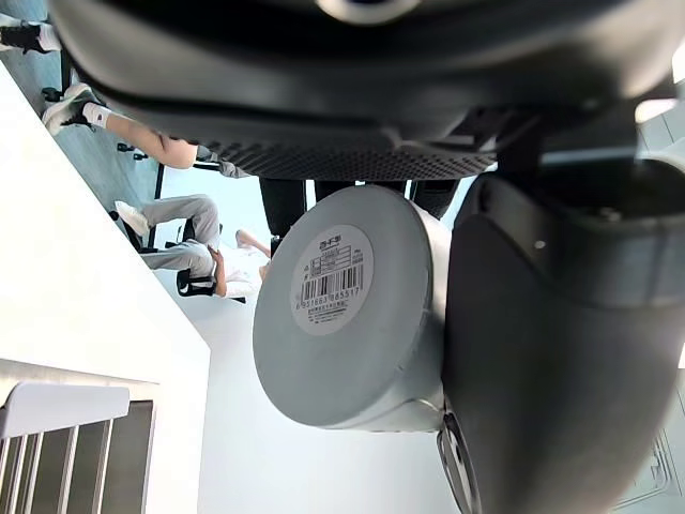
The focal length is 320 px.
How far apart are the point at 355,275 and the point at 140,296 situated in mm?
450

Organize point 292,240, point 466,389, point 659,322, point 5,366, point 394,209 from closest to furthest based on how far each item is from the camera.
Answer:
point 659,322 < point 466,389 < point 394,209 < point 292,240 < point 5,366

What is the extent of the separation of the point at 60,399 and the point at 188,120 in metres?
0.302

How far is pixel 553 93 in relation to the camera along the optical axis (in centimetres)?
4.4

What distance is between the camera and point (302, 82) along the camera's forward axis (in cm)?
4.5

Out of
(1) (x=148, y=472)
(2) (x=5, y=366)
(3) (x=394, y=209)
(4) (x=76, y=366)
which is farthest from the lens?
(1) (x=148, y=472)

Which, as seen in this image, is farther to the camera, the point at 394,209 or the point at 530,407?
the point at 394,209

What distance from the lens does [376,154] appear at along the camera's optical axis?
0.239ft

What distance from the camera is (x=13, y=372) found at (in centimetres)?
19.1

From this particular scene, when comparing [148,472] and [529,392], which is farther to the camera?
[148,472]

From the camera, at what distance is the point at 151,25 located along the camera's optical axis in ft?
0.128

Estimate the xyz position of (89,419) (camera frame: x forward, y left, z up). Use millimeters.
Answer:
(290, 248, -135)

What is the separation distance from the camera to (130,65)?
0.144 feet

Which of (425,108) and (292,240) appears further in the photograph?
(292,240)

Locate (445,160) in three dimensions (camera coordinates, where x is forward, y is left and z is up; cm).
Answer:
(7.3, -2.0, 2.6)

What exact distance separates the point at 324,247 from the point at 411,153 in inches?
1.52

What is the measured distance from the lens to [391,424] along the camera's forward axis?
0.074 m

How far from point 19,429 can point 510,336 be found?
0.952 ft

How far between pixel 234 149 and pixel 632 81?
0.068 m

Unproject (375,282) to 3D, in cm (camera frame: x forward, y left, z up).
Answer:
(7.8, -0.4, -0.2)

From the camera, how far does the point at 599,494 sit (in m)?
0.051

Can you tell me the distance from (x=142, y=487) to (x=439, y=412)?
54.6 cm

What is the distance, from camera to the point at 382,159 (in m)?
0.076
